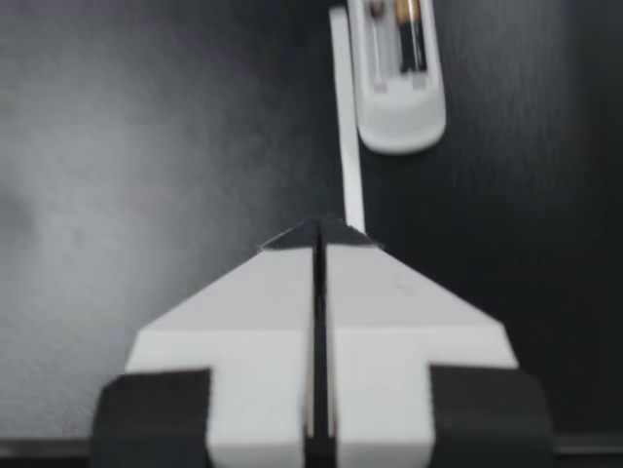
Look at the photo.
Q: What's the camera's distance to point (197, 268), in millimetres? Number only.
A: 344
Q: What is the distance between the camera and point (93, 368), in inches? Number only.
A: 13.4
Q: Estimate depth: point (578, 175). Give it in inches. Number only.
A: 13.0
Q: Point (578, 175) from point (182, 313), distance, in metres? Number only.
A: 0.305
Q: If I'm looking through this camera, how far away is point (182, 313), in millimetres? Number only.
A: 75
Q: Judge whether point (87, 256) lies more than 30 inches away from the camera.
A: nope
